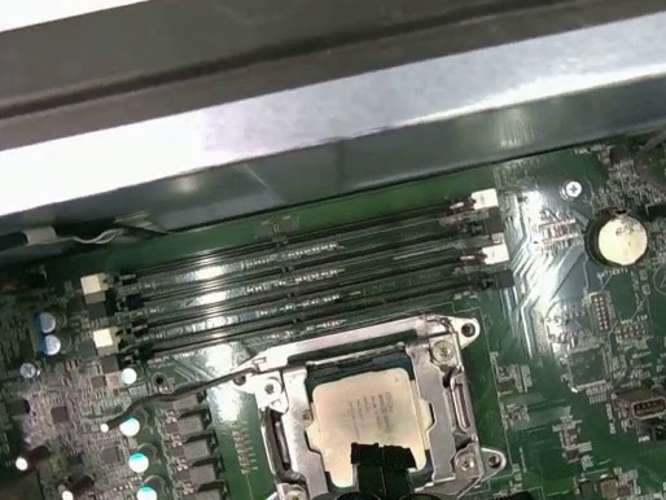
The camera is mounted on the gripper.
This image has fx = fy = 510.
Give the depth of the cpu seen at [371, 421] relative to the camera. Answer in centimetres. about 20.0 cm
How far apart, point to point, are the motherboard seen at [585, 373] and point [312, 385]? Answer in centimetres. about 11.3 cm
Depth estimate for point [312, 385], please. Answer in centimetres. about 20.3 cm
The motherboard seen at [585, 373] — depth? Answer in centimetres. about 20.7 cm
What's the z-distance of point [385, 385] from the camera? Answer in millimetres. about 200 mm
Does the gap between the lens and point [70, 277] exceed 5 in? yes
